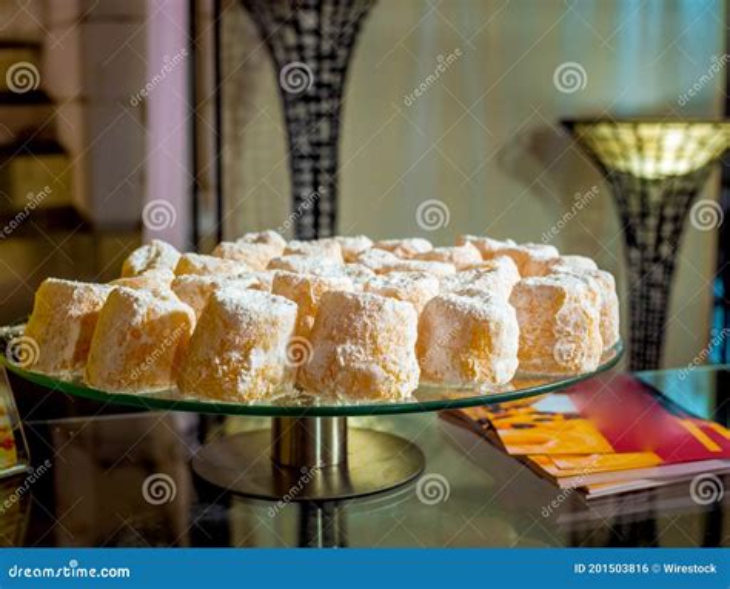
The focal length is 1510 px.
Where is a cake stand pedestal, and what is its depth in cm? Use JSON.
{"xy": [310, 460], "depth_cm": 78.1}
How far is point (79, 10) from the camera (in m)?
0.912
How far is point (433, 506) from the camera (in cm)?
74.4
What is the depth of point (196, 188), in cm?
100.5
